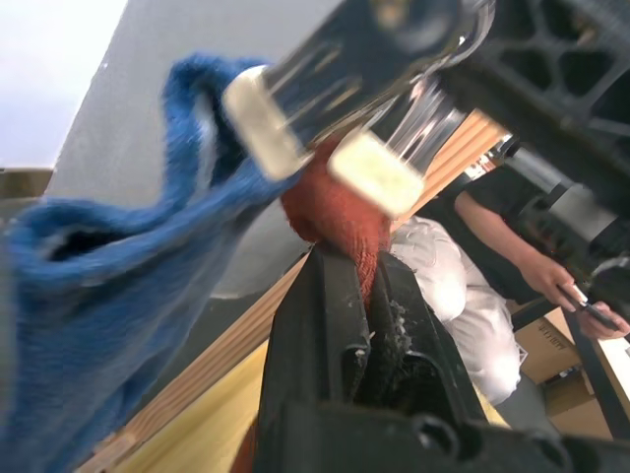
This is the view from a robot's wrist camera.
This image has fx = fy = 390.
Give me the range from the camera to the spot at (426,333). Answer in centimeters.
I'd estimate 6.7cm.
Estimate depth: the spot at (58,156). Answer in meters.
About 0.870m from the camera.
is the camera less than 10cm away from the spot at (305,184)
Yes
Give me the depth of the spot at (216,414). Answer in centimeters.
Close to 28.7cm.
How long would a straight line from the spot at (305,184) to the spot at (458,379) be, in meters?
Approximately 0.043m.
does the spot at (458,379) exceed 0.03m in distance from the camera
Yes
